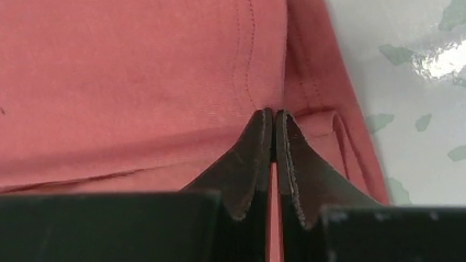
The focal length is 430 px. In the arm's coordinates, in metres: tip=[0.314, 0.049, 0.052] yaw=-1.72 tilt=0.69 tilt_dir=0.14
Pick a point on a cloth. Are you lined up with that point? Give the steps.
Cloth: pixel (112, 20)
Spot straight below the gripper: (294, 95)
Gap right in the picture ≈ -0.082 m
Gap up in the picture ≈ 0.030 m
Picture right, in the arm's axes = (cos(yaw), sin(yaw)) = (cos(-1.72), sin(-1.72)) = (-0.149, -0.989)
Picture up, in the arm's axes = (-sin(yaw), cos(yaw)) = (0.989, -0.149)
Move = gap right × picture right + gap up × picture up = -0.082 × (-0.149, -0.989) + 0.030 × (0.989, -0.149) = (0.042, 0.077) m
Target = tip + move = (0.314, 0.049) + (0.042, 0.077) = (0.356, 0.126) m
Length of the move = √(0.042² + 0.077²) = 0.088 m
Lined up (within 0.02 m)? 0.088 ≥ 0.02, so no
